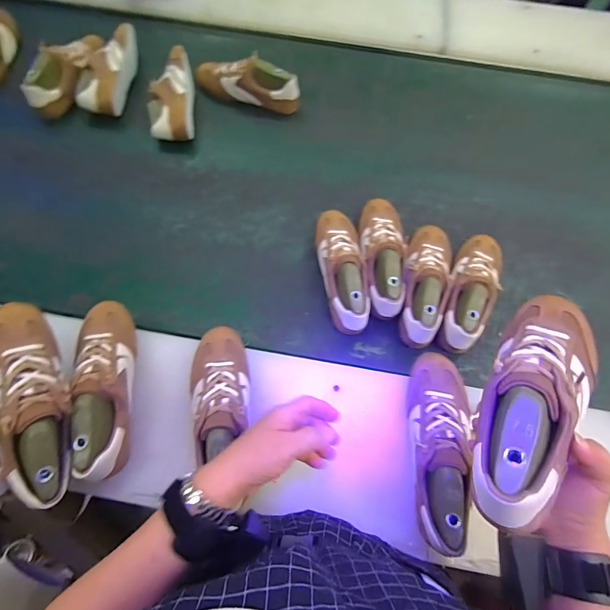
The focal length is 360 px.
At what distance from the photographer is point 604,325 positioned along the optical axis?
67.6 centimetres

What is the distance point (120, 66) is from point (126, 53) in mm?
42

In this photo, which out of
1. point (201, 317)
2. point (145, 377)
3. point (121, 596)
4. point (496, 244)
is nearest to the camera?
point (121, 596)

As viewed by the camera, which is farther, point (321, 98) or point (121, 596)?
point (321, 98)

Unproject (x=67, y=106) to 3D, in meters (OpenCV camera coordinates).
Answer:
(-0.547, -0.459, 0.825)

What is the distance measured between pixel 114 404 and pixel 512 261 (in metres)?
0.754

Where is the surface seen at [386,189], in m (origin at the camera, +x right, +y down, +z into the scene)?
(0.178, -0.251, 0.781)

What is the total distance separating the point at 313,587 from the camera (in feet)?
0.784

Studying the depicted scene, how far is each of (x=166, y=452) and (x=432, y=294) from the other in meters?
0.490

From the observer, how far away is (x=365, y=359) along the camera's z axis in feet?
2.089

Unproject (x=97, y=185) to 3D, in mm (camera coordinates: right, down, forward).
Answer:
(-505, -291, 870)

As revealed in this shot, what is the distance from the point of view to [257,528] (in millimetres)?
343

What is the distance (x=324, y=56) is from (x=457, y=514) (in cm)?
104.5

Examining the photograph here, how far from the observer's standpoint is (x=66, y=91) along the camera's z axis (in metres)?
0.806

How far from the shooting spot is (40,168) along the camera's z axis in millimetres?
863

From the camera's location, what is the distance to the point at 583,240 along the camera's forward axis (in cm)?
72.4

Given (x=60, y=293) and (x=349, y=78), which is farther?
(x=349, y=78)

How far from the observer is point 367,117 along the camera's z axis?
0.840 metres

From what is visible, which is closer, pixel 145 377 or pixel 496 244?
pixel 145 377

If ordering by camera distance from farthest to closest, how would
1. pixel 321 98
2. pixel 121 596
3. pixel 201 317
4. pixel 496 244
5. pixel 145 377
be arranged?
pixel 321 98
pixel 496 244
pixel 201 317
pixel 145 377
pixel 121 596

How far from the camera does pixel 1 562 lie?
67.5cm

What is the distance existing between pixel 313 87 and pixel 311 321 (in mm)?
613

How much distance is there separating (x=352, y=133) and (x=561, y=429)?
72.9cm
